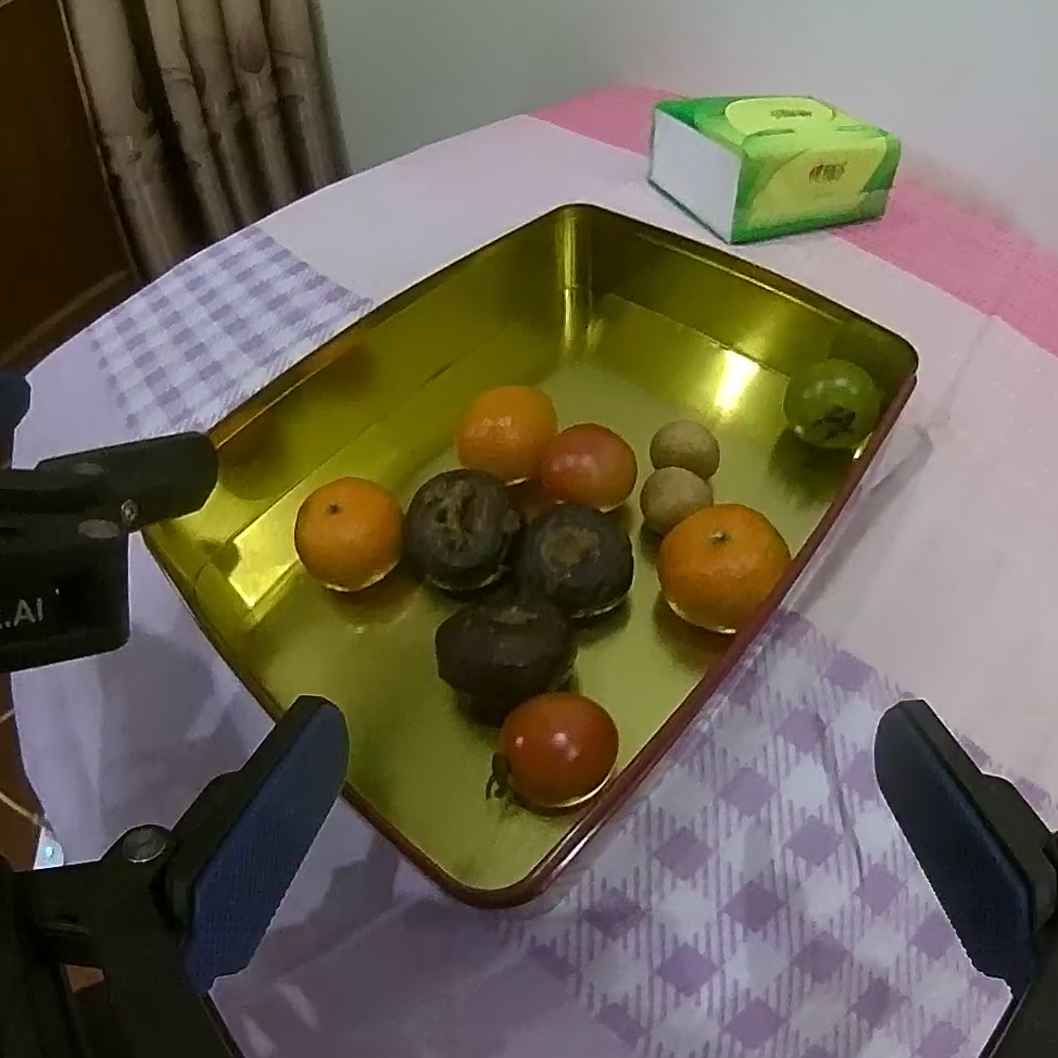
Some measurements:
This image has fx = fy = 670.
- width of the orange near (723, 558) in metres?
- approx. 0.035 m
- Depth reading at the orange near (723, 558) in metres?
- approx. 0.189 m
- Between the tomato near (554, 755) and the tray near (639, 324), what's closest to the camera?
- the tomato
